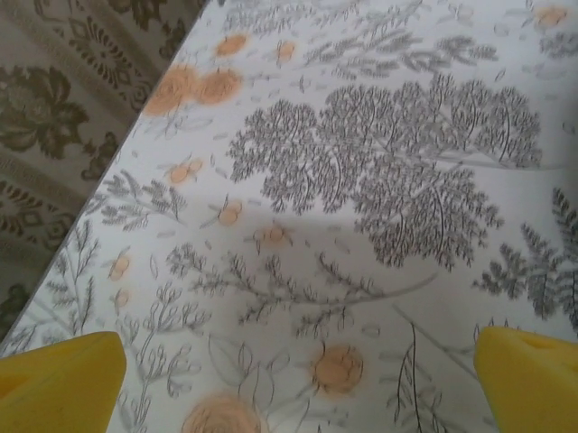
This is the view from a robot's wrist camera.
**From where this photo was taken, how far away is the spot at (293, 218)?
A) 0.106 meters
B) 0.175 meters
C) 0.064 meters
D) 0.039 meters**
B) 0.175 meters

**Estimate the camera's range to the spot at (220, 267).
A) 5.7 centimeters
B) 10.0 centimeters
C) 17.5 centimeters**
C) 17.5 centimeters

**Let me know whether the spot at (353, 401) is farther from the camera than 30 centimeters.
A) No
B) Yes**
A) No

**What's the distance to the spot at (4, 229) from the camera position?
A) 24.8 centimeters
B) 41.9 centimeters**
A) 24.8 centimeters

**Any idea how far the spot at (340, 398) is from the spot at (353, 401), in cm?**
0.5 centimeters

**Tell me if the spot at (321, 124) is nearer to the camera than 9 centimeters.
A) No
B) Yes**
A) No

